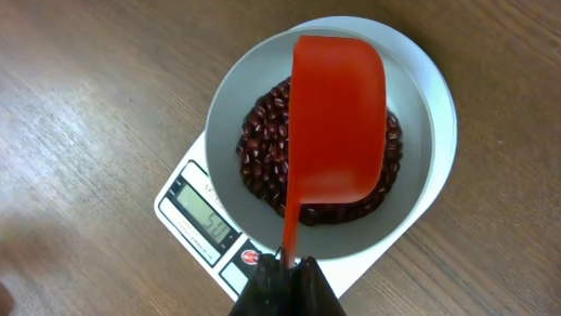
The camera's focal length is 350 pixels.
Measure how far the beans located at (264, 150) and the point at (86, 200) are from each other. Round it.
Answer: about 21 centimetres
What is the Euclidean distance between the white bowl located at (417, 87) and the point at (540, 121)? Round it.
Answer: about 12 centimetres
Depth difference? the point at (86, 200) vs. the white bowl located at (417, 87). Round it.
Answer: about 17 centimetres
